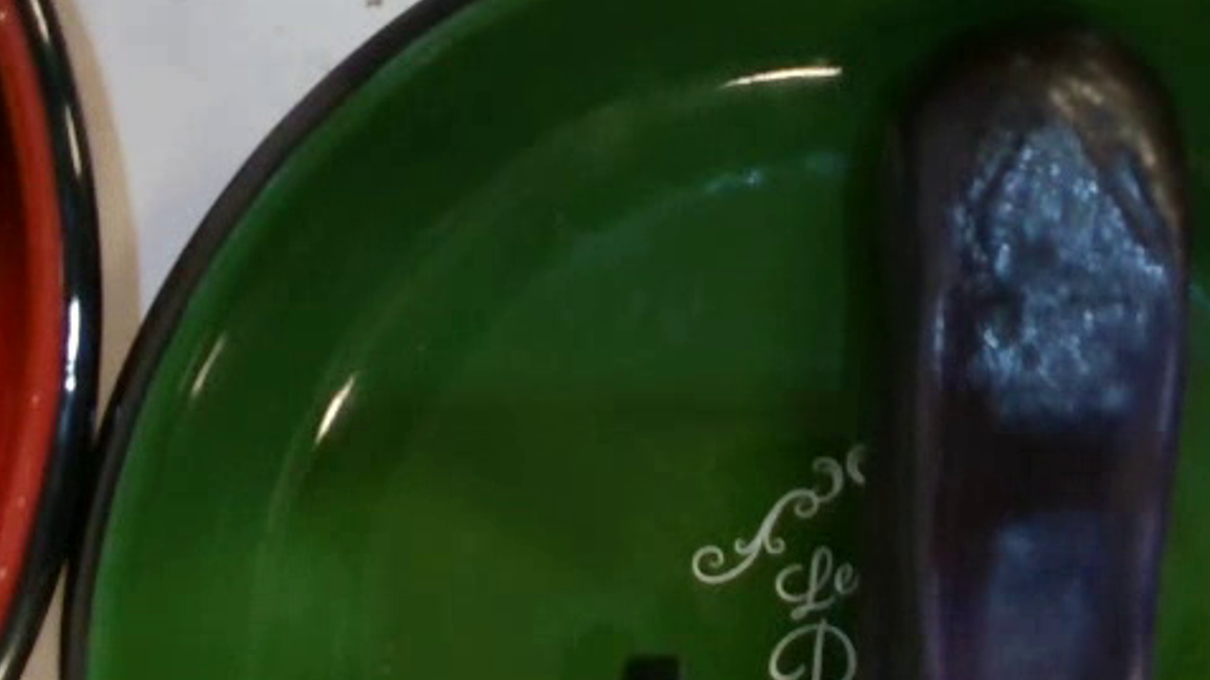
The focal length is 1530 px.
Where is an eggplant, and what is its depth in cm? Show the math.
Pixel: (1038, 485)
Edges: (885, 484), (1171, 495)
Span in the image = sqrt((1171 - 885)**2 + (495 - 484)**2) = 286 px
Physical span ~ 3.9 cm
Depth = focal length * physical span / span in the image = 1530 * 3.9 / 286 = 20.9 cm
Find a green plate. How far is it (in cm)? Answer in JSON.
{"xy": [308, 460], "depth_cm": 23.2}
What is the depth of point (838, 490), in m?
0.24
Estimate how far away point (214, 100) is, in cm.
23.9
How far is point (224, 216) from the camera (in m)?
0.20
